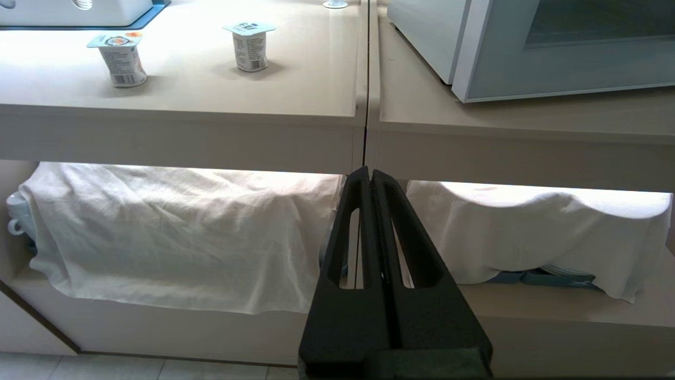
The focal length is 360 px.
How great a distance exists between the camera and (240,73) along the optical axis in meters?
0.560

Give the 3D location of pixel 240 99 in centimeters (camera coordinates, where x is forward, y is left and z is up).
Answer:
(49.9, 13.5, 12.5)

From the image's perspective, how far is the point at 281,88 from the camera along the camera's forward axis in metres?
0.525

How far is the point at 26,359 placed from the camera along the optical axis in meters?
1.124

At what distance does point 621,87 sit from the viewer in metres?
0.502

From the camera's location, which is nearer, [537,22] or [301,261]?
[537,22]

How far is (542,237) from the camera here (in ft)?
2.476

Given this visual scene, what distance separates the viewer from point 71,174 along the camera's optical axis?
841mm

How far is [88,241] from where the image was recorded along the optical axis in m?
0.848

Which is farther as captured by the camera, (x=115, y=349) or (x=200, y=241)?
(x=115, y=349)

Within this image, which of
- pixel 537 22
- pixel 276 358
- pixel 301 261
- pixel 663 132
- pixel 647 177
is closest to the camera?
pixel 537 22

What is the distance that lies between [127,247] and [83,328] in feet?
1.199

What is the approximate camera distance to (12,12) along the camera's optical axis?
27.18 inches

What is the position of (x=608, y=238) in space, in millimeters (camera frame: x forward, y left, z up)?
(720, -554, -98)

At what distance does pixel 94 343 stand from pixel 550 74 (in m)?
1.317

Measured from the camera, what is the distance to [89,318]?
0.945m

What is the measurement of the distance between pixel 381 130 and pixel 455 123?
9.7cm

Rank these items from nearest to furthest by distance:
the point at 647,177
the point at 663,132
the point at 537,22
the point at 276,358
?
the point at 537,22 → the point at 663,132 → the point at 647,177 → the point at 276,358

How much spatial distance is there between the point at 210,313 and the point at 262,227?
0.272m

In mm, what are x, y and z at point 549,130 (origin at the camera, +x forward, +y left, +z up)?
(457, -271, 76)

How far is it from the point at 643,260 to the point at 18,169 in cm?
145.2

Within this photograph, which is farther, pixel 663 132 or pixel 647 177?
pixel 647 177

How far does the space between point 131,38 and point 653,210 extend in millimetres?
969
